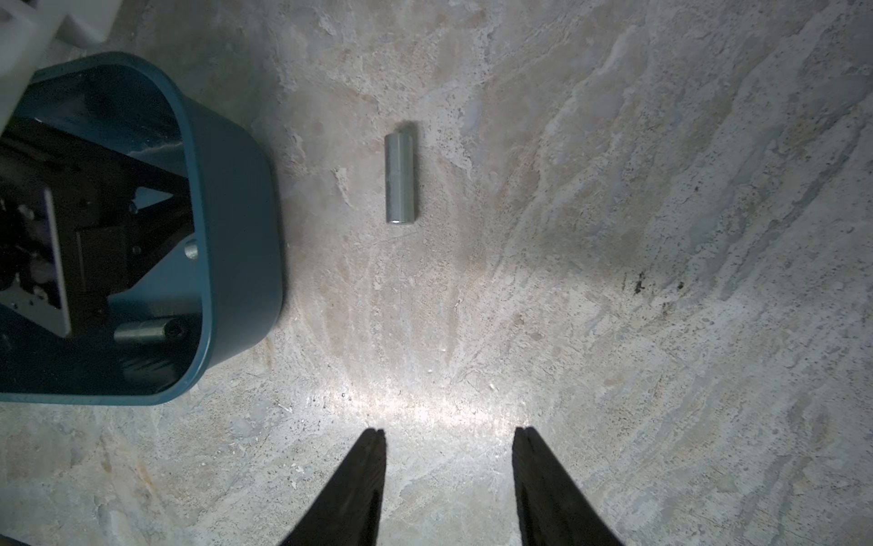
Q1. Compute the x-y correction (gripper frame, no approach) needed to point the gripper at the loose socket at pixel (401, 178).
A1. Left 2.5 centimeters, then up 5.4 centimeters

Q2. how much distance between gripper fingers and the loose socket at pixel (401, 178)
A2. Roughly 12.7 centimeters

